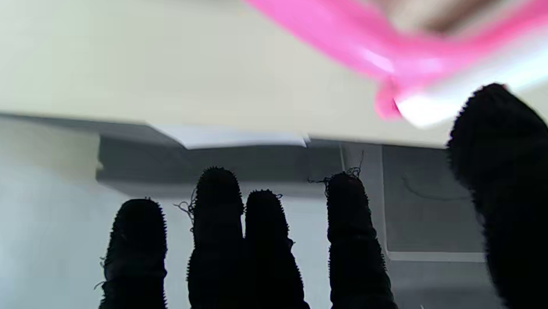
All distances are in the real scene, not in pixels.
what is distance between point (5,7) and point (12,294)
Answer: 362 mm
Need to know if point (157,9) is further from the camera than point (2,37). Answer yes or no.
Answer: no
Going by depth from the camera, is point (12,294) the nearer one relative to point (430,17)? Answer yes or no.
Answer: no
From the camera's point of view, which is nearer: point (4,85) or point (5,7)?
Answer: point (5,7)
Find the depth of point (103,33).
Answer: 208 mm
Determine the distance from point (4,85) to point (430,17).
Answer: 343 mm
